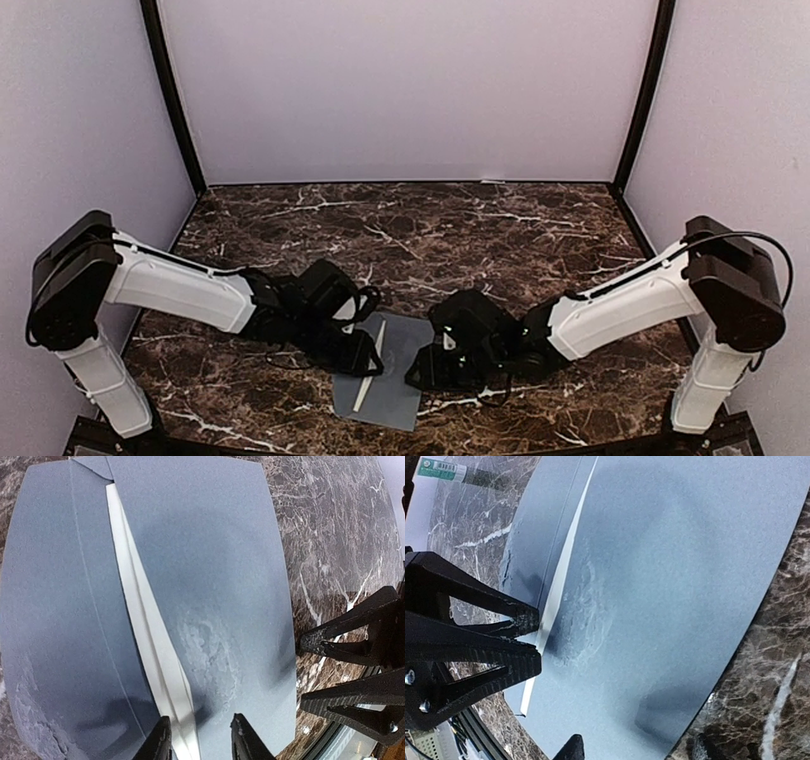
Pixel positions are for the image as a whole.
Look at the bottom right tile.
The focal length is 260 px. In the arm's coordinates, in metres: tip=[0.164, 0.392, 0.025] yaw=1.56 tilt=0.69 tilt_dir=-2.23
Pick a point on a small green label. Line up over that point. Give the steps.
Small green label: pixel (441, 469)
Where the gripper would land: (656, 732)
Error right in the picture ≈ -0.274 m
Error up in the picture ≈ 0.227 m
Picture right, in the arm's axes = (cos(yaw), sin(yaw)) = (cos(1.56), sin(1.56)) = (0.011, 1.000)
Picture up, in the arm's axes = (-sin(yaw), cos(yaw)) = (-1.000, 0.011)
Move = error right * picture right + error up * picture up = -0.274 * (0.011, 1.000) + 0.227 * (-1.000, 0.011) = (-0.230, -0.272) m
Target = tip + move = (0.164, 0.392) + (-0.230, -0.272) = (-0.066, 0.120) m
Length of the move = sqrt((-0.230)^2 + (-0.272)^2) = 0.356 m
Lined up before the move (within 0.02 m)? 0.356 >= 0.02, so no
